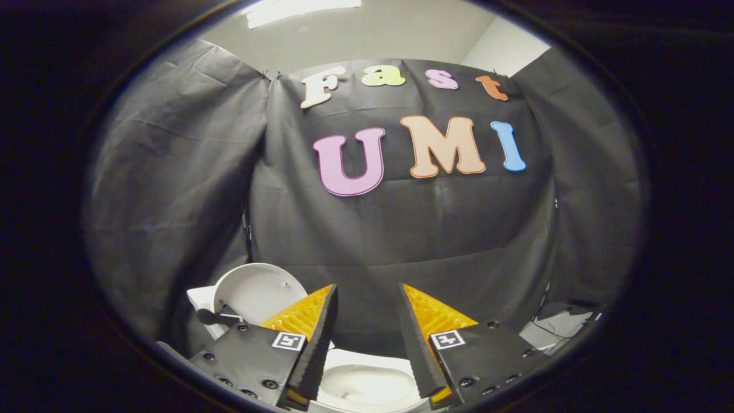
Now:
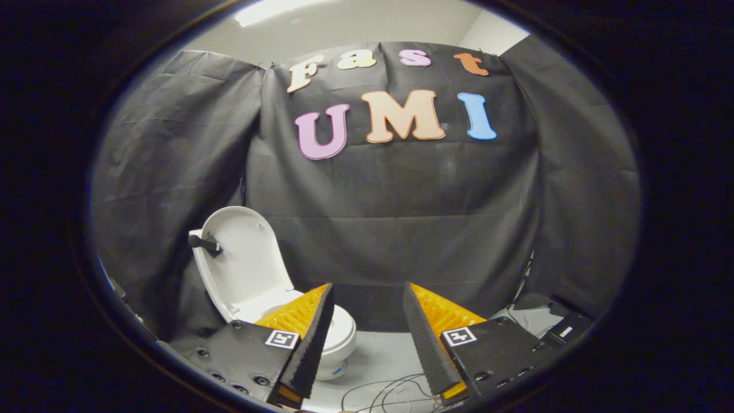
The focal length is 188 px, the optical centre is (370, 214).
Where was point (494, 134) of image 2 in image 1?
[524, 164]
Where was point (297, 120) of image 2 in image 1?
[316, 145]
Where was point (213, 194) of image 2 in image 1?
[209, 238]
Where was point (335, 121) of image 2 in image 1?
[368, 149]
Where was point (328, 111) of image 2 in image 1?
[358, 136]
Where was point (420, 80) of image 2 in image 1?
[453, 105]
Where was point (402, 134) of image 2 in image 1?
[447, 168]
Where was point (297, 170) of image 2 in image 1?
[318, 207]
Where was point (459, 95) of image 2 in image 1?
[492, 124]
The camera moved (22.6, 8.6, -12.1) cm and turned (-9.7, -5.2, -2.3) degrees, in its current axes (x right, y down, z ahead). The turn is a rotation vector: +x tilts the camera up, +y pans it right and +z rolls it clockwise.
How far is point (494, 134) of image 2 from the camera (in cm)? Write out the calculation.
In image 1: (524, 164)
Lens distortion: too large to triangulate
Depth ≈ 65.7 cm
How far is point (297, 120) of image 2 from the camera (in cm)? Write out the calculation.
In image 1: (316, 145)
Lens distortion: too large to triangulate
Depth ≈ 82.2 cm
